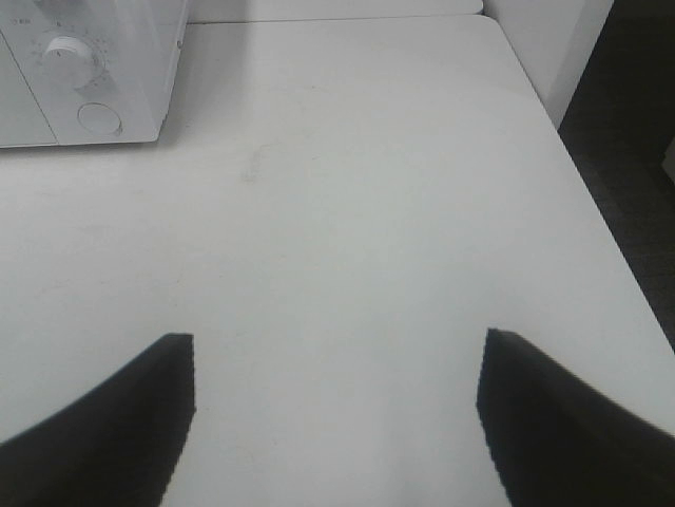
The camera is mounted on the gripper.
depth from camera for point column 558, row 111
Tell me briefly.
Looking through the camera, point column 558, row 111 is about 23 in away.

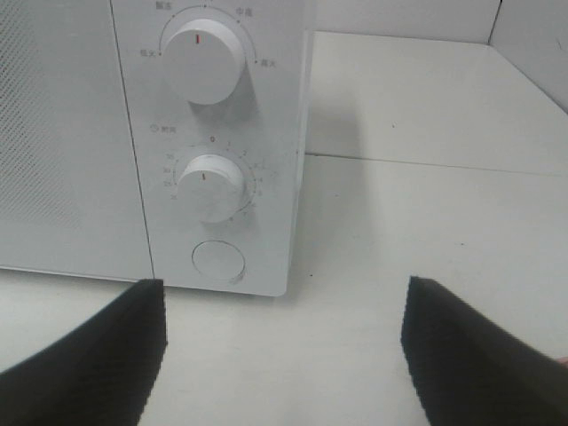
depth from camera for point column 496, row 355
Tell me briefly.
Looking through the camera, point column 496, row 355 is about 3 in away.

